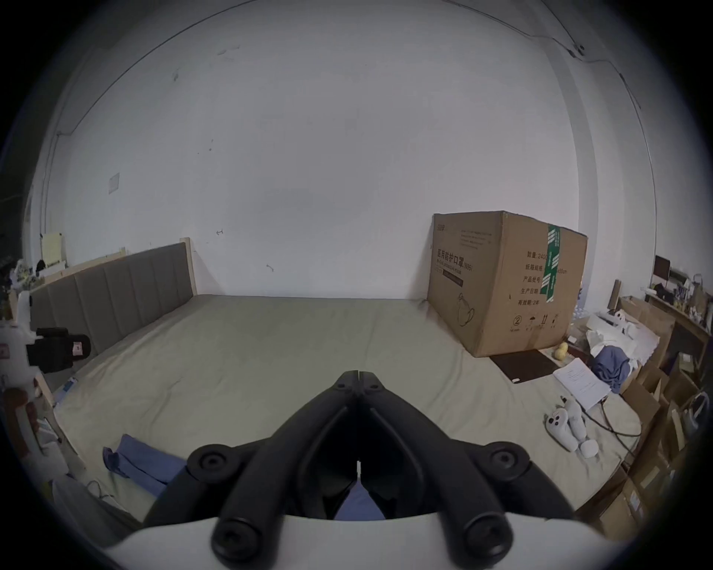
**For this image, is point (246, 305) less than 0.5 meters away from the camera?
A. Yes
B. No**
B. No

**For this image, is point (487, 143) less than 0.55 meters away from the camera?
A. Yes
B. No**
B. No

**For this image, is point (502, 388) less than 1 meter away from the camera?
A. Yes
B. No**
A. Yes

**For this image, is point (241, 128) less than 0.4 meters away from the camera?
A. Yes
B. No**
B. No

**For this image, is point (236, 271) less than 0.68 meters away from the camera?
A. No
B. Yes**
A. No

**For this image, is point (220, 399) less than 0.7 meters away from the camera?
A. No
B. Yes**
B. Yes

